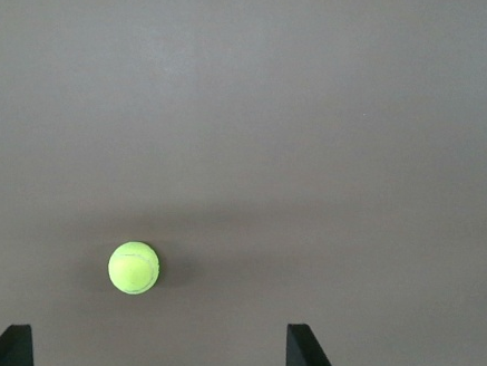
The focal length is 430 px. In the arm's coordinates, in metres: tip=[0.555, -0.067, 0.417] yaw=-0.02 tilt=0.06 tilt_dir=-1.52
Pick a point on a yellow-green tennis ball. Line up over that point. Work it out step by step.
Yellow-green tennis ball: pixel (134, 266)
Where the gripper would land: (179, 170)
Offset right in the picture: about -0.060 m
Offset up in the picture: about -0.114 m
Picture right, in the arm's axes = (cos(yaw), sin(yaw)) = (cos(-0.02), sin(-0.02)) = (1.000, -0.020)
Picture up, in the arm's axes = (-sin(yaw), cos(yaw)) = (0.020, 1.000)
Move = offset right * picture right + offset up * picture up = -0.060 * (1.000, -0.020) + (-0.114) * (0.020, 1.000) = (-0.062, -0.113) m
New position = tip + move = (0.555, -0.067) + (-0.062, -0.113) = (0.493, -0.180) m
Distance to move = sqrt((-0.062)^2 + (-0.113)^2) = 0.129 m
Lined up to begin with (within 0.02 m)? 0.129 >= 0.02, so no
